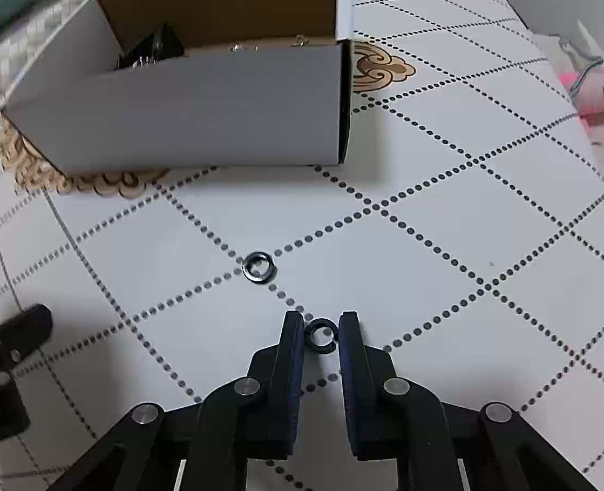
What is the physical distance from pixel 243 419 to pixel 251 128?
0.112m

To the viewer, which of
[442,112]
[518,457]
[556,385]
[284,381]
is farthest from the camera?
[442,112]

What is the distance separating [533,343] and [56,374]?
0.759 ft

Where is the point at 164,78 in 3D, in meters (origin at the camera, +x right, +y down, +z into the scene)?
(-0.053, -0.062, 0.106)

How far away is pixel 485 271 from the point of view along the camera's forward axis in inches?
5.20

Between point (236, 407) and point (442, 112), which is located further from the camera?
point (442, 112)

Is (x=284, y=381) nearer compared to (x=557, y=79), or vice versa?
(x=284, y=381)

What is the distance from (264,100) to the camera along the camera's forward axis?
0.119 m

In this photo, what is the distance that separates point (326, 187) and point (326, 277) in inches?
1.70

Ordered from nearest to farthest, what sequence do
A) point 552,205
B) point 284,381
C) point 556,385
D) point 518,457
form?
point 518,457 → point 284,381 → point 556,385 → point 552,205

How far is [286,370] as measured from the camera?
0.291 ft

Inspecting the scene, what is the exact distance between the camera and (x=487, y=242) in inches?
5.40

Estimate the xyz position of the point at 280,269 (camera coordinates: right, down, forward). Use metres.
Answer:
(-0.009, 0.010, 0.141)

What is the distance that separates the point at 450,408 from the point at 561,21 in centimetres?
110.6

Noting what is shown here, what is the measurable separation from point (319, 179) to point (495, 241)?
89mm

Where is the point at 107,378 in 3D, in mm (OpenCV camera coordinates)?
(-92, 62, 127)

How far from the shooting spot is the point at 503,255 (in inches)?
5.27

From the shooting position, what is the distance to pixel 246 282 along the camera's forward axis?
14.0 centimetres

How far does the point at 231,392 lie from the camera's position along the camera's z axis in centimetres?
7.7

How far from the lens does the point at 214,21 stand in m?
0.187

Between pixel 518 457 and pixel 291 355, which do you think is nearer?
pixel 518 457

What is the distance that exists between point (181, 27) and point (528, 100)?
0.809 feet

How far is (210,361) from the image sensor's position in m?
0.128
